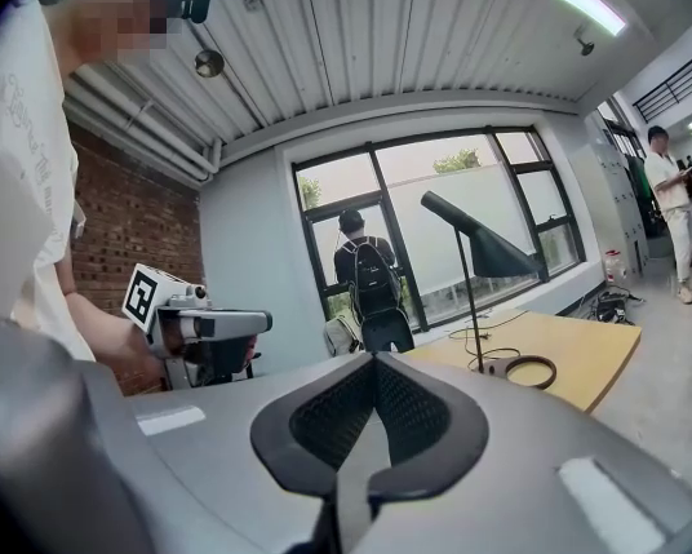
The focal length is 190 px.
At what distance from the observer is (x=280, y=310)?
1.859 m

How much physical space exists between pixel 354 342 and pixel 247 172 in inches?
83.17

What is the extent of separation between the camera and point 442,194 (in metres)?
1.909

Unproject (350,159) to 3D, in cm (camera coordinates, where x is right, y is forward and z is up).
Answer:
(2.3, 206.2, 138.1)

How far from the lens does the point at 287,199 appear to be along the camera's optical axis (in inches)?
72.37

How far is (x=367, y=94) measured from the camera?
61.07 inches

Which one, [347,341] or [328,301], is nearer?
[347,341]

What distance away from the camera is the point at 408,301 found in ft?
6.421

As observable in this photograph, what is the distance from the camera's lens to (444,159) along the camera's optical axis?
1.915 m

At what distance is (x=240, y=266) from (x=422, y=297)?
6.279 ft

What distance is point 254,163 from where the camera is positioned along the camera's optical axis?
6.233 ft

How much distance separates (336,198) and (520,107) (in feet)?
9.426

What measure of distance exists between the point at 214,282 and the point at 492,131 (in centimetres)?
388.9

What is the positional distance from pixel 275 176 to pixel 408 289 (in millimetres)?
1835

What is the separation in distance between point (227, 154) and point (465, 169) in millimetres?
2777

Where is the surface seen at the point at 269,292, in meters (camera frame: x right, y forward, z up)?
(-0.747, 1.874, -0.156)

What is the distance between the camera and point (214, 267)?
1.959m

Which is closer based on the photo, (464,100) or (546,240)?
(464,100)

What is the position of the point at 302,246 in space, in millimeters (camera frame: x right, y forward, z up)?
(-436, 1932, 305)

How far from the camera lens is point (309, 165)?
209.6 cm

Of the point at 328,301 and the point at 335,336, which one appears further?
the point at 328,301
